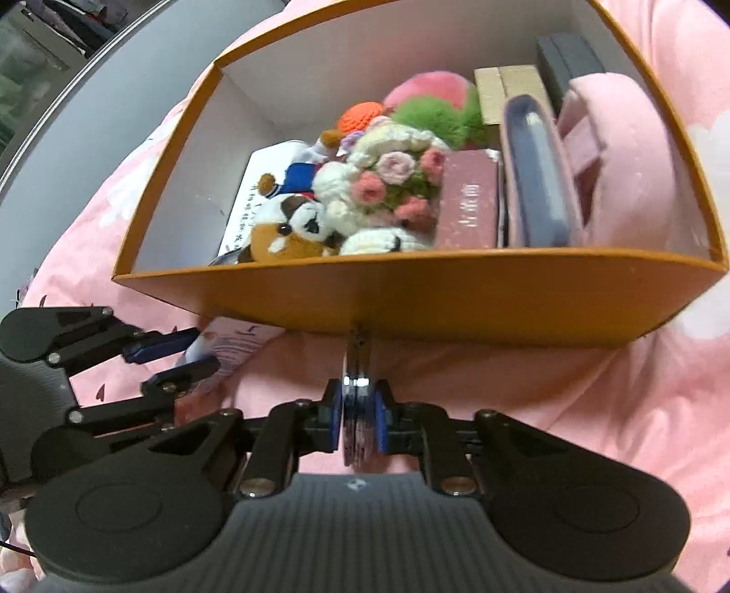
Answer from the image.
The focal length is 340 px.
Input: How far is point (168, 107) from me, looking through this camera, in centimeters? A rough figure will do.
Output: 118cm.
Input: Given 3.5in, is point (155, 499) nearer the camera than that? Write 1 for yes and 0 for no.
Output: 1
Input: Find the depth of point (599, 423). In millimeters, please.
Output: 143mm.
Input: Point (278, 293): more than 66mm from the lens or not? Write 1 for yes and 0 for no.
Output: 1
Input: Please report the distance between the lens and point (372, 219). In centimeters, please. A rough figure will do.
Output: 18cm.
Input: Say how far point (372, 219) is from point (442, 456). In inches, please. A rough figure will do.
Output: 5in.
